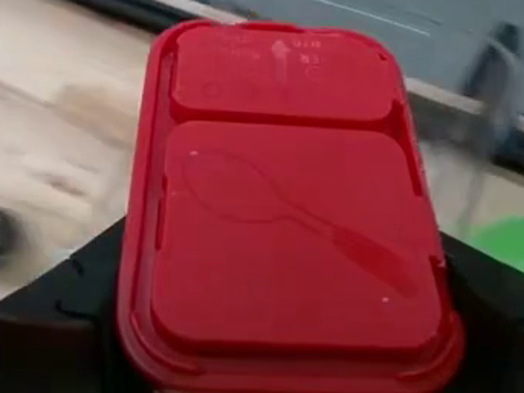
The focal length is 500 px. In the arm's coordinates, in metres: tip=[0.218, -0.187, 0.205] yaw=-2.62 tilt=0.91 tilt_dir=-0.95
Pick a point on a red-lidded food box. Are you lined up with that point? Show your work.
Red-lidded food box: pixel (287, 205)
Going straight down, the gripper lands at: (272, 220)
Gap right in the picture ≈ 0.003 m
Gap up in the picture ≈ -0.012 m (measured parallel to the ground, though from here the point appears above the landing spot)
Picture right, in the arm's axes = (cos(yaw), sin(yaw)) = (cos(-2.62), sin(-2.62)) = (-0.867, -0.498)
Picture up, in the arm's axes = (-sin(yaw), cos(yaw)) = (0.498, -0.867)
Move = gap right × picture right + gap up × picture up = 0.003 × (-0.867, -0.498) + (-0.012) × (0.498, -0.867) = (-0.009, 0.009) m
Goal = tip + move = (0.218, -0.187) + (-0.009, 0.009) = (0.209, -0.178) m
Length of the move = √((-0.009)² + 0.009²) = 0.013 m
Lined up (within 0.02 m)? 0.013 < 0.02, so yes
